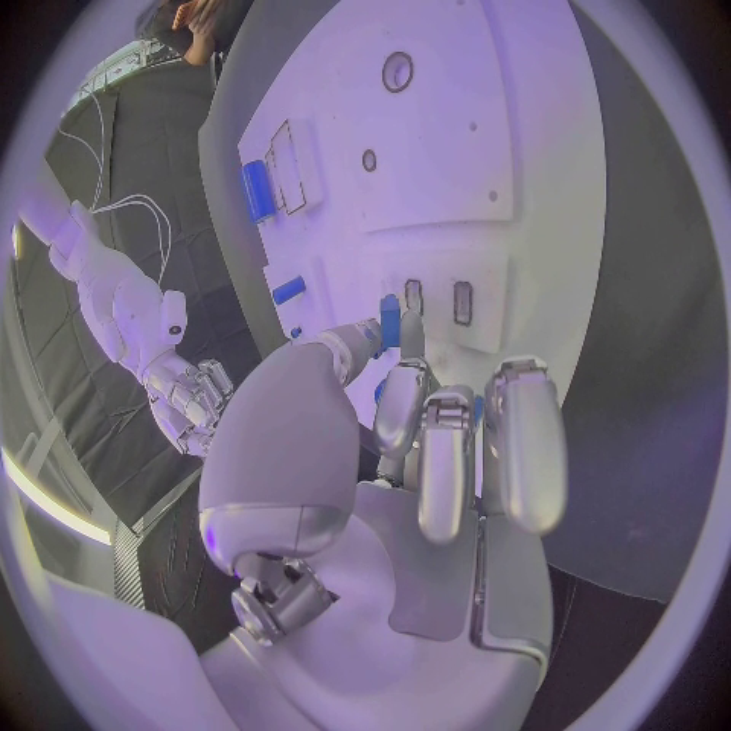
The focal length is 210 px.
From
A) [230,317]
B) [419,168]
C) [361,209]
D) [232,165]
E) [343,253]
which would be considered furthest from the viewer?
[230,317]

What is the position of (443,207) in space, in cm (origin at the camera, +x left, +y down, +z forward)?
(-4.3, -7.3, 9.9)

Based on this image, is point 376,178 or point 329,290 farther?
point 329,290

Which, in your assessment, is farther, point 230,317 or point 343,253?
point 230,317

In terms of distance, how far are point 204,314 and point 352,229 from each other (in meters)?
1.09

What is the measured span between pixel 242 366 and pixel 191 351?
352 mm

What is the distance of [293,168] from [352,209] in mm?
71

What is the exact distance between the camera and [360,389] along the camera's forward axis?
28.1cm

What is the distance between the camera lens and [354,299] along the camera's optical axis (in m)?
0.20

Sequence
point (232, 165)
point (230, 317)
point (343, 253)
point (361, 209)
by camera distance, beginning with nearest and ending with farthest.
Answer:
1. point (361, 209)
2. point (343, 253)
3. point (232, 165)
4. point (230, 317)

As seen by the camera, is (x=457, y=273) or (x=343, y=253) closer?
(x=457, y=273)

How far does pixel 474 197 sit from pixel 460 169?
14 mm

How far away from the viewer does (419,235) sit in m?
0.12

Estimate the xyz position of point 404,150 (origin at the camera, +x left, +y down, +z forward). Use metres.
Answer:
(-0.021, -0.105, 0.096)

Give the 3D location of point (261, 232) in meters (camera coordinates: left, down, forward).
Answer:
(0.172, -0.174, 0.274)

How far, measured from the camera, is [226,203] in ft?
1.09

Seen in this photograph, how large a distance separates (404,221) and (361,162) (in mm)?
49

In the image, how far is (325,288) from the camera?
0.721ft

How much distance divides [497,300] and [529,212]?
0.04 m

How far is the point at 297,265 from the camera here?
22.3 centimetres

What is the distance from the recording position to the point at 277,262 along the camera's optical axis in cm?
25.5

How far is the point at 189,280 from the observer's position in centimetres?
73.8

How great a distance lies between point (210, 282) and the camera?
0.83 metres
